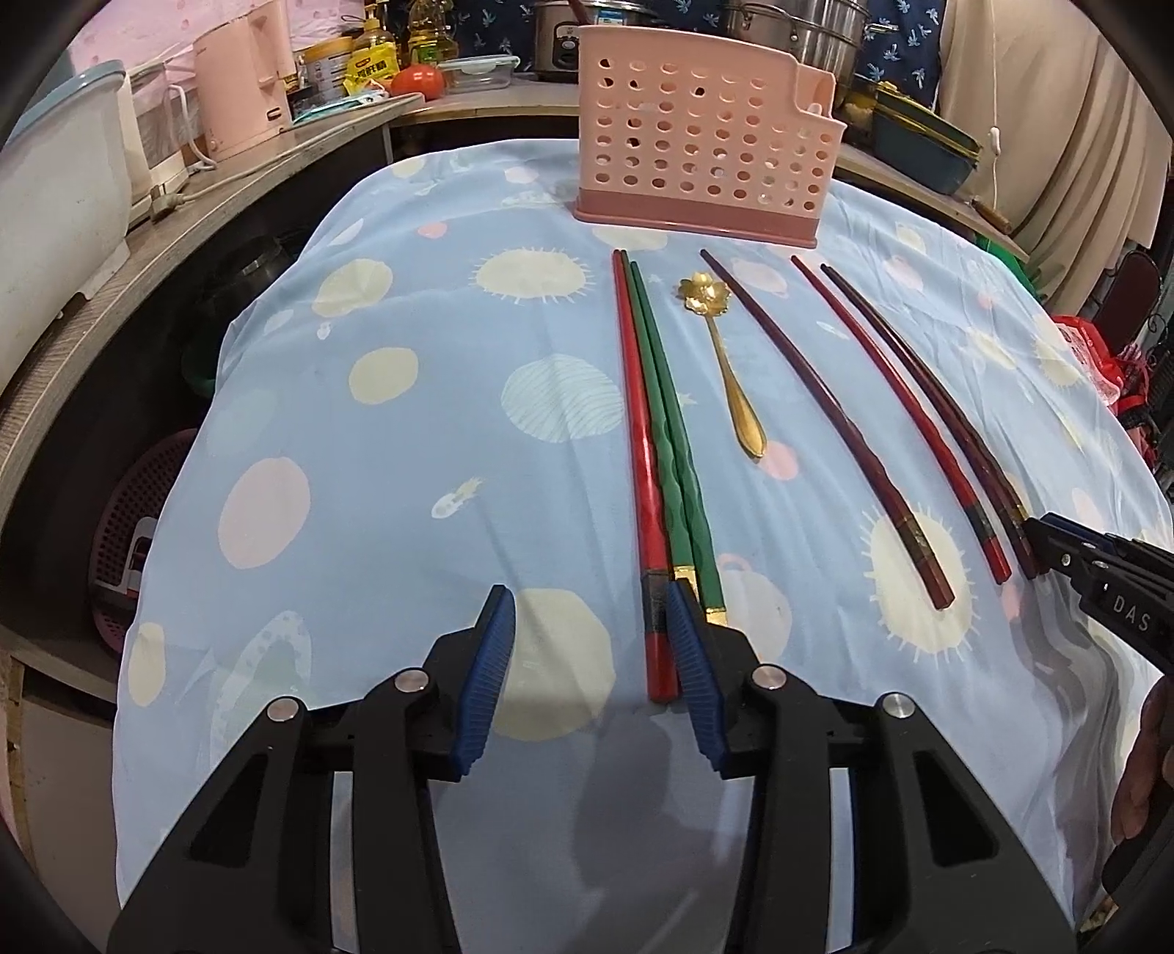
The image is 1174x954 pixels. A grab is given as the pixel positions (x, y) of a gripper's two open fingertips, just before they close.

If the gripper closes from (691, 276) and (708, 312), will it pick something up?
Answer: Yes

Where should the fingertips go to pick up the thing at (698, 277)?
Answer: [[696, 267], [712, 325]]

